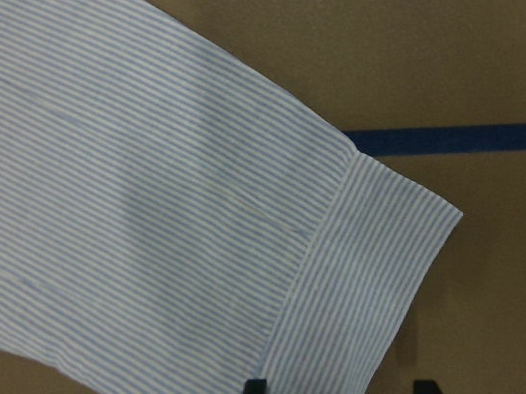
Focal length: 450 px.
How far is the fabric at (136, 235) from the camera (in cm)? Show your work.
Physical span: about 13.5 cm
Endpoints: (62, 370), (234, 58)
Apparent span = sqrt((234 - 62)^2 + (370 - 58)^2) = 356 px
Distance from the camera = focal length * physical span / apparent span = 450 * 13.5 / 356 = 17.1 cm
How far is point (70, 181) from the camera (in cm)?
17.1
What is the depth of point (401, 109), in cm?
16.7
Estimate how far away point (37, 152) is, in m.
0.170
